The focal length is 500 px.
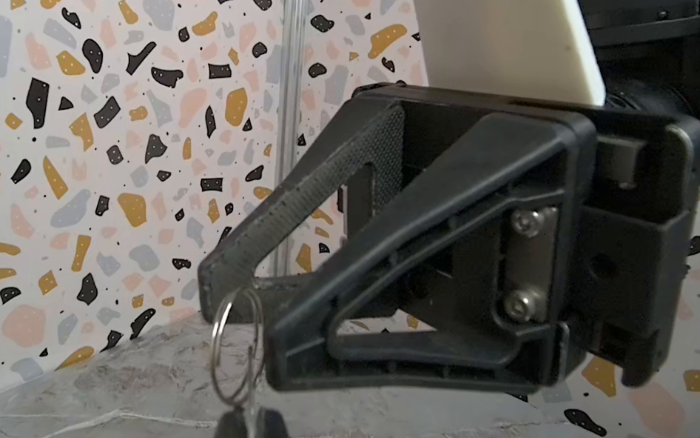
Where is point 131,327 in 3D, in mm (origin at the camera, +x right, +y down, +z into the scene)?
(-352, 162, 765)

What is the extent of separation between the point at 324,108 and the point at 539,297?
839 mm

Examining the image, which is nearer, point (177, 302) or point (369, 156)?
point (369, 156)

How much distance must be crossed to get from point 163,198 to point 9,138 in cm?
25.7

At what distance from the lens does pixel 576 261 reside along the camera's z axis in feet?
0.452

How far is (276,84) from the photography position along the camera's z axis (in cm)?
93.5

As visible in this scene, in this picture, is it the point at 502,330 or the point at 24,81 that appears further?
the point at 24,81

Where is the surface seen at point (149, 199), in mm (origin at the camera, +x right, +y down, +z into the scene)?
(-319, -27, 741)

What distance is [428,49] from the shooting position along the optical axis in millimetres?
164

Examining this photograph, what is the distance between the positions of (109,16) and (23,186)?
0.245 meters

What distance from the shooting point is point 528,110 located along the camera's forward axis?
5.26 inches

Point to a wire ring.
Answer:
(238,347)

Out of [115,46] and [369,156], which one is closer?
[369,156]

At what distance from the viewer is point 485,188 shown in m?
0.115

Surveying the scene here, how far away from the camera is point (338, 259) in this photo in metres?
0.106

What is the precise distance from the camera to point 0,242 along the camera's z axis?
56.5cm

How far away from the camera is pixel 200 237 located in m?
0.853

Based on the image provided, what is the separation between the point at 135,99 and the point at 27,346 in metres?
0.353
